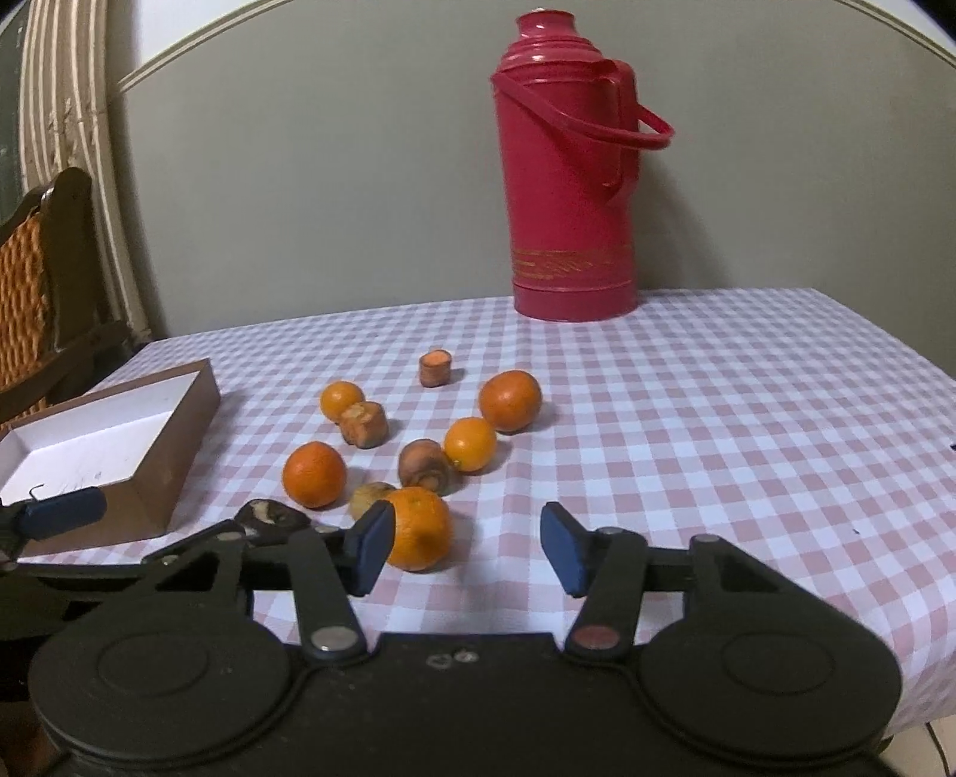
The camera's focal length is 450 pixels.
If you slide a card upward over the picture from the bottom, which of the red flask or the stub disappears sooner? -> the stub
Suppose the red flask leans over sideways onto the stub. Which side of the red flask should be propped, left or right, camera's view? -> left
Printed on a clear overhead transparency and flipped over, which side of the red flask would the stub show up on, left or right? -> right
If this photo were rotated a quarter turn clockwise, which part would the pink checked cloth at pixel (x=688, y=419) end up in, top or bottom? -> bottom
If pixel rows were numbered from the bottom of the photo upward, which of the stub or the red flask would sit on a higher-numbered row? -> the red flask
